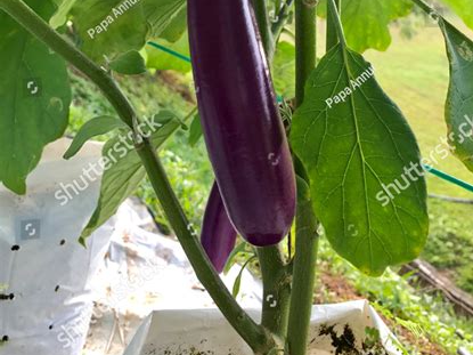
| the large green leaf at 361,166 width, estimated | 8cm. |
